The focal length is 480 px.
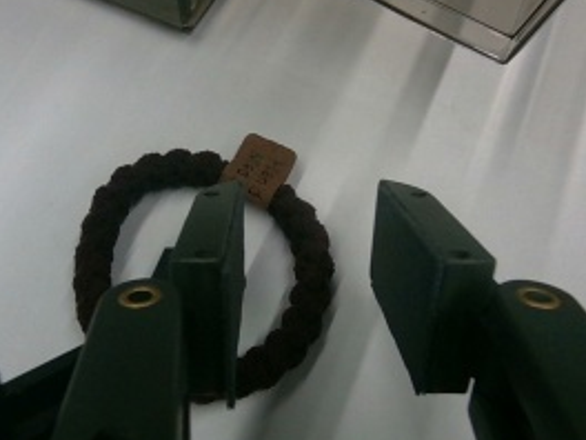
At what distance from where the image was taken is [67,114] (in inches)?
5.10

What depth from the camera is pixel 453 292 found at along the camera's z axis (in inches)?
2.83

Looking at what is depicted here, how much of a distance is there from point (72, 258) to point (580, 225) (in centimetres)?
12.9

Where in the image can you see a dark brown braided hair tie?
(96, 223)

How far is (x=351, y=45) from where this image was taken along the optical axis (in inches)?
5.77

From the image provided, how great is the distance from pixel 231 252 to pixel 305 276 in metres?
0.036

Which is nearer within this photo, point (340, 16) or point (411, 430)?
point (411, 430)

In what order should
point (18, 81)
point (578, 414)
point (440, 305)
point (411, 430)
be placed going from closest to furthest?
point (578, 414)
point (440, 305)
point (411, 430)
point (18, 81)

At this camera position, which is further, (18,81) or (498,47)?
(18,81)

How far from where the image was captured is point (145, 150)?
0.127 m

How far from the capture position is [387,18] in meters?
0.152

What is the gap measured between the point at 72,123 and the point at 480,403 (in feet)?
0.385

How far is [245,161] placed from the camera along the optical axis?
12.1 cm

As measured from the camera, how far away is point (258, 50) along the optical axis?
143 mm

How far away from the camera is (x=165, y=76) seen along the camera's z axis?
0.449ft

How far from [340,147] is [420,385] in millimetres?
72

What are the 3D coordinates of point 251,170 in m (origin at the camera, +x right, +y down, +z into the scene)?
(-0.010, -0.012, 0.120)

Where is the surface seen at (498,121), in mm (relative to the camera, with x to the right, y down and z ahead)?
(58, -28, 139)
